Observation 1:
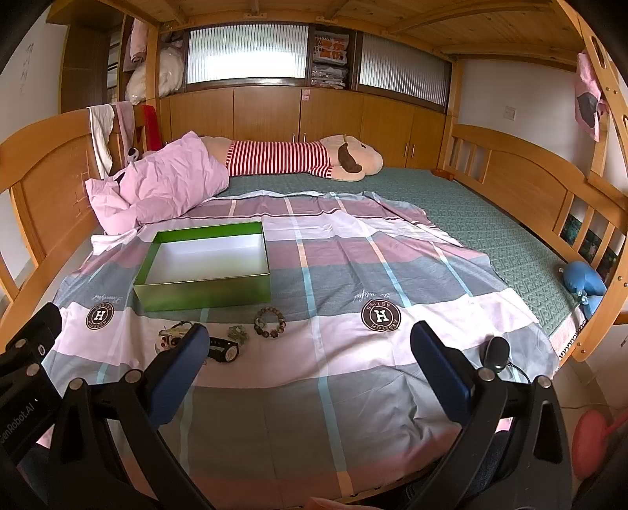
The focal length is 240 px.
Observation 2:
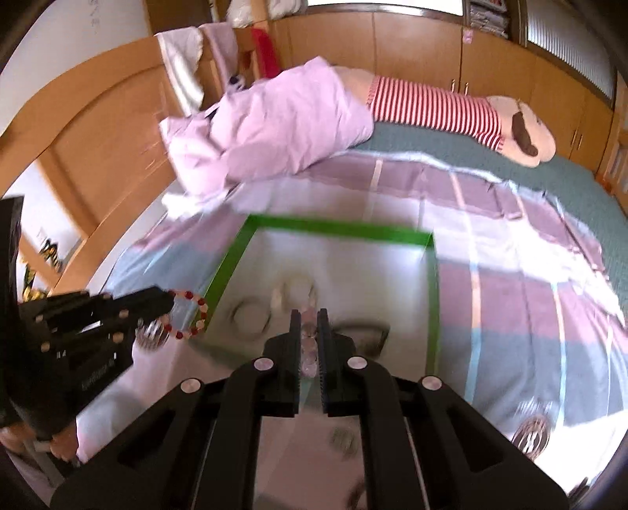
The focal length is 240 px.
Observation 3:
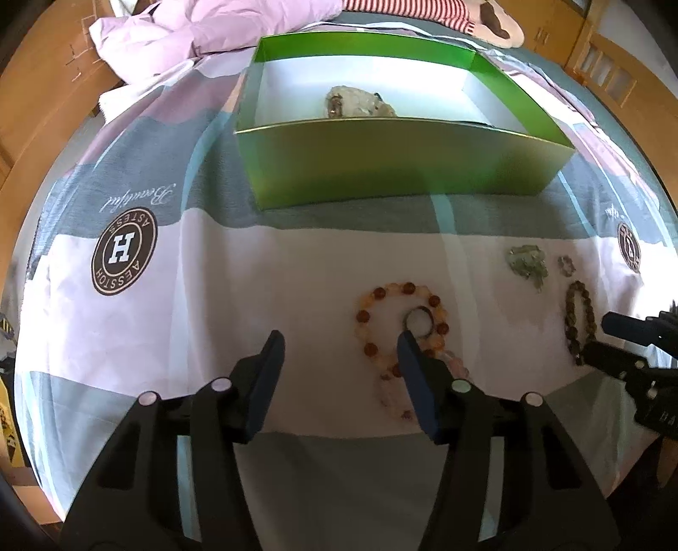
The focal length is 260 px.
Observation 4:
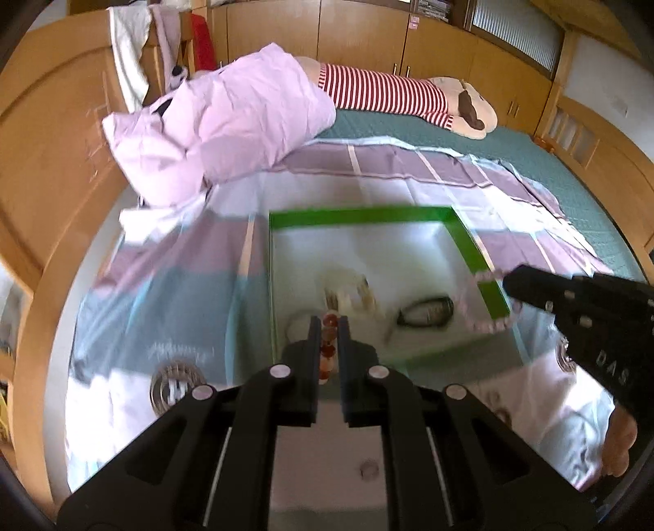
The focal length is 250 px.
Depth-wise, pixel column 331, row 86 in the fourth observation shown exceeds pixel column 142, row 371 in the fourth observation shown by 50.4 cm.
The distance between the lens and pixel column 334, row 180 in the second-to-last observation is 16.4 cm.
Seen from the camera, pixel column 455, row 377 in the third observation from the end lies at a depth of 23.9 cm.
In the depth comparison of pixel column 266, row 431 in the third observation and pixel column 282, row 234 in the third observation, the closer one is pixel column 266, row 431 in the third observation.
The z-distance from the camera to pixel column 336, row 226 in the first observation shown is 73.0 cm.
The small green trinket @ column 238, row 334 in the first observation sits 39.6 cm from the camera.
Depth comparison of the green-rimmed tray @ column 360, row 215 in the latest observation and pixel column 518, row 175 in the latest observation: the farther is pixel column 518, row 175 in the latest observation.
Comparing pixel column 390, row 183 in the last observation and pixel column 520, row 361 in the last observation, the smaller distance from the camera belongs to pixel column 520, row 361 in the last observation.
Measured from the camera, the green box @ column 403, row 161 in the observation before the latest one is 15.5 cm away.
